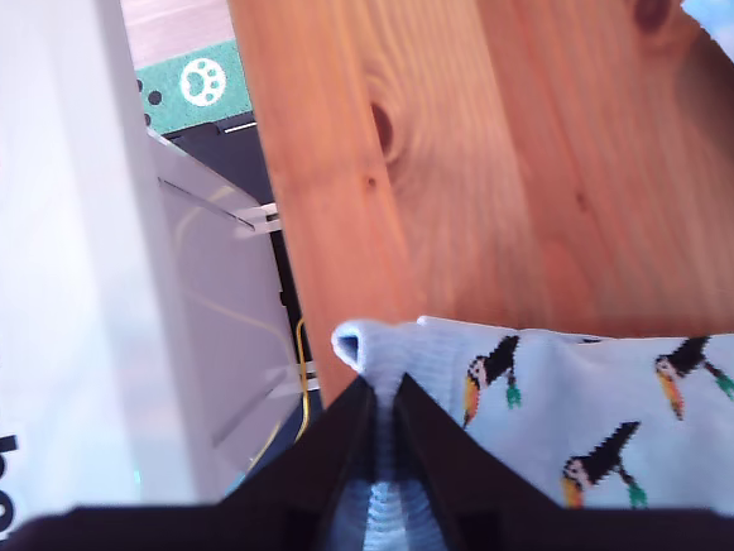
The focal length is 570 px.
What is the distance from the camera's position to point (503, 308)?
19.5 centimetres

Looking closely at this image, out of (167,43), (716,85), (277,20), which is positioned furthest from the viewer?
(167,43)

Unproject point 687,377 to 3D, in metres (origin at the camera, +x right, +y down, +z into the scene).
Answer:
(0.091, 0.029, 0.162)

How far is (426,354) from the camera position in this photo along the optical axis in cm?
13.1

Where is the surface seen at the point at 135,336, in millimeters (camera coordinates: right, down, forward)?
(-80, 21, 201)

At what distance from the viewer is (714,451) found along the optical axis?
0.510 ft

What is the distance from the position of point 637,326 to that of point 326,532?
147 millimetres

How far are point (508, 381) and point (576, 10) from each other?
0.13 meters

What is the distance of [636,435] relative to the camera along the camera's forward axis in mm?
160

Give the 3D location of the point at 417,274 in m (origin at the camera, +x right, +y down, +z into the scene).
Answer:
(0.018, 0.000, 0.199)

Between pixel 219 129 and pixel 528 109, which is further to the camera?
pixel 219 129

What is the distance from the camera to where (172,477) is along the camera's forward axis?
200 millimetres

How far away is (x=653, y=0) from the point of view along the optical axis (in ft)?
0.61

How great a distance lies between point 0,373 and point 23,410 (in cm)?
1.5

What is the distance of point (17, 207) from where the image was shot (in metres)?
0.20

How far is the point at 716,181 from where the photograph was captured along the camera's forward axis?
0.606 feet

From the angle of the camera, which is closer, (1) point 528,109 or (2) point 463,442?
(2) point 463,442

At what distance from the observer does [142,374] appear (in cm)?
20.0

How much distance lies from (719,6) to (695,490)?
0.13 metres

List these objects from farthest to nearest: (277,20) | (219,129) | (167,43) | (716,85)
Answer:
(167,43)
(219,129)
(277,20)
(716,85)

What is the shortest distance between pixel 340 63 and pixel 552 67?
2.88 inches

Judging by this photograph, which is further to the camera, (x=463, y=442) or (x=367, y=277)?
(x=367, y=277)

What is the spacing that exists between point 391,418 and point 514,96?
125 mm
